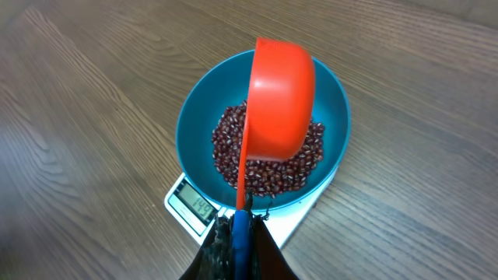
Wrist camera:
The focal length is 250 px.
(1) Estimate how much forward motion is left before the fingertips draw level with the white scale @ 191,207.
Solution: 18.1 centimetres.
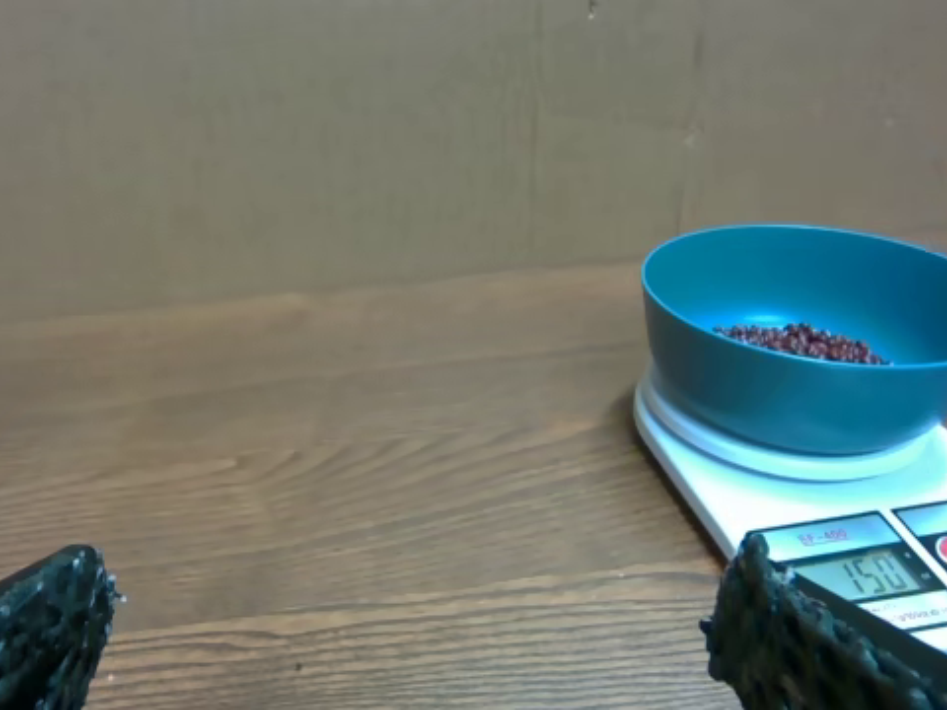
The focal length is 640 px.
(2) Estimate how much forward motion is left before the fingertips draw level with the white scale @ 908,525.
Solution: 15.5 centimetres.
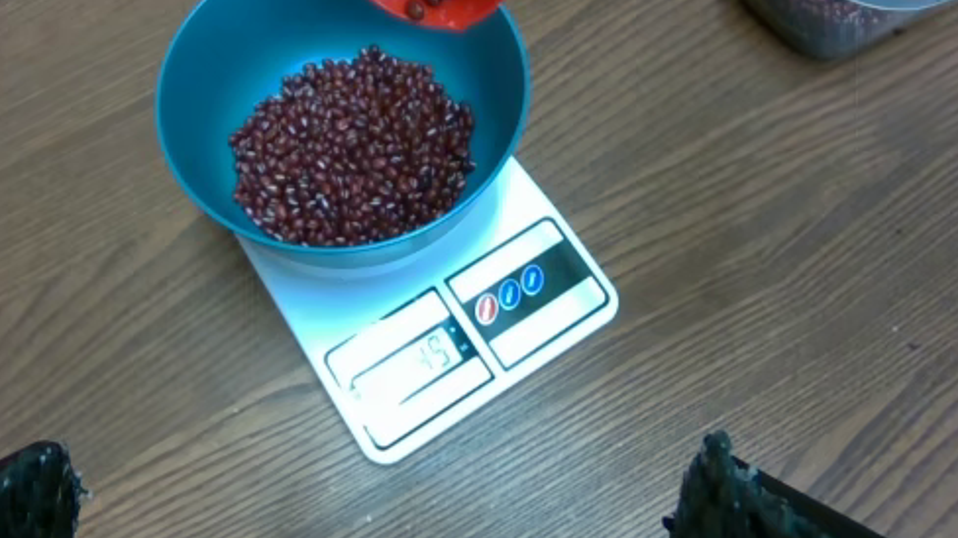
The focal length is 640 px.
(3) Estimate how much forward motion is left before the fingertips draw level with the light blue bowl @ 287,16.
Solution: 28.9 centimetres.
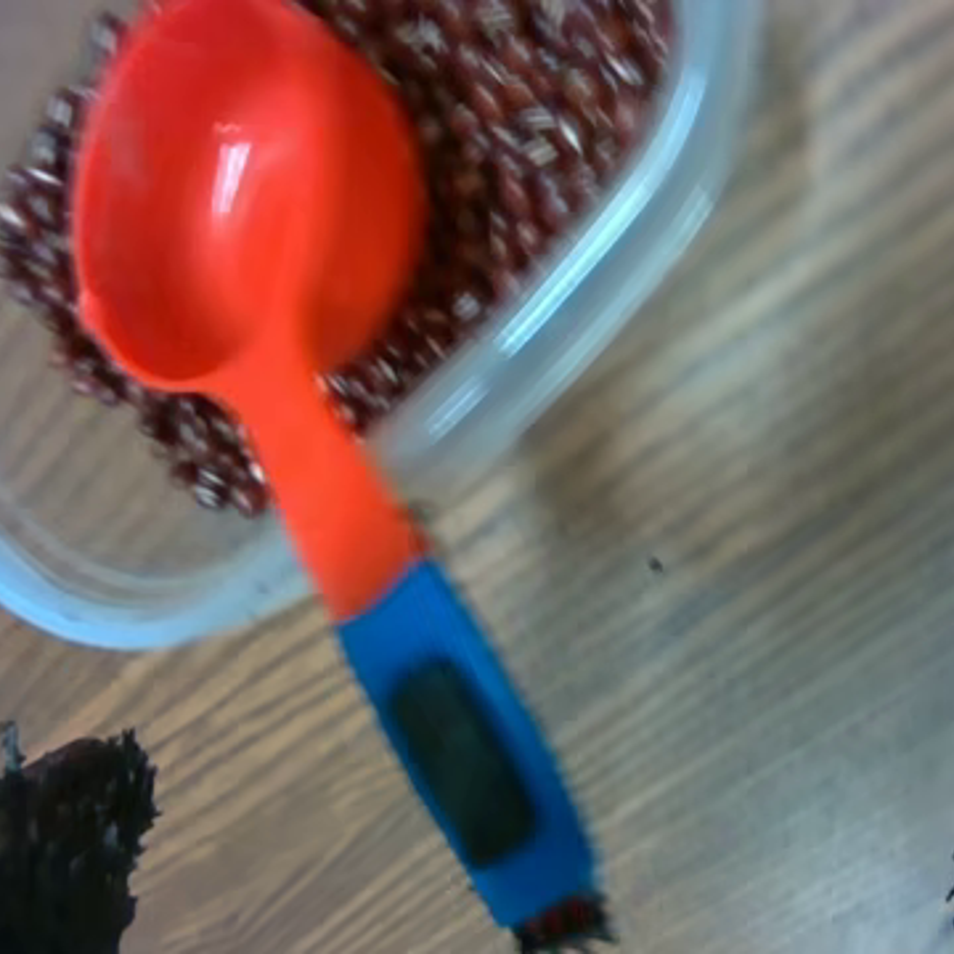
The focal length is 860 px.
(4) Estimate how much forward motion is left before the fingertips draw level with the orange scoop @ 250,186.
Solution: 8.3 centimetres.
